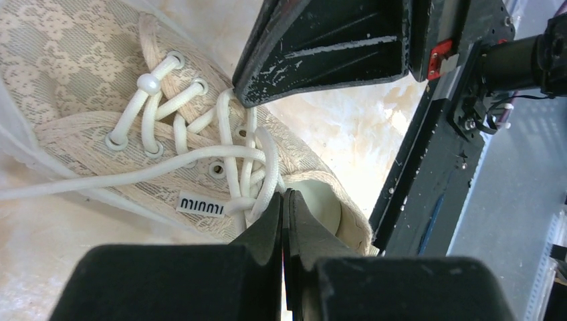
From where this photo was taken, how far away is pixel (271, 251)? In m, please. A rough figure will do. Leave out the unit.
0.08
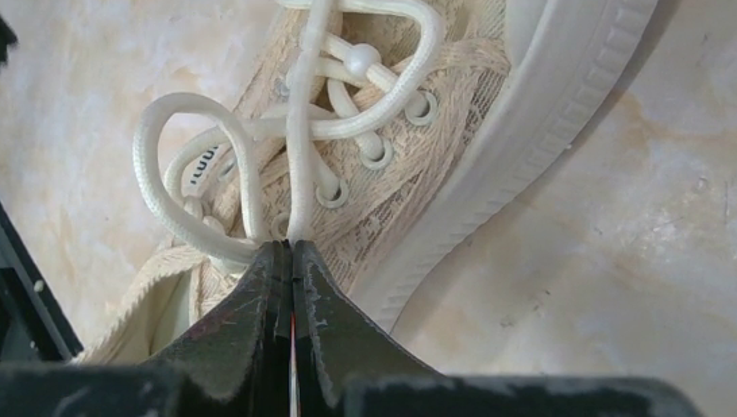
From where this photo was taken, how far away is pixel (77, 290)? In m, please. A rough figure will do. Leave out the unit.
0.35
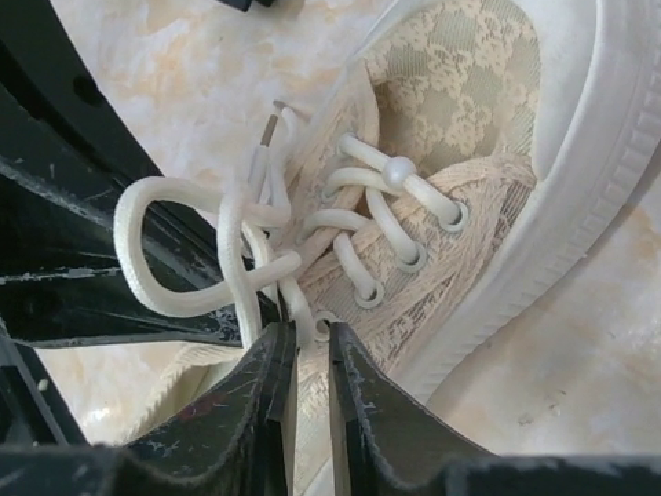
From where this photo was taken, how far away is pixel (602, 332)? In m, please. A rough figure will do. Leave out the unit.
0.18
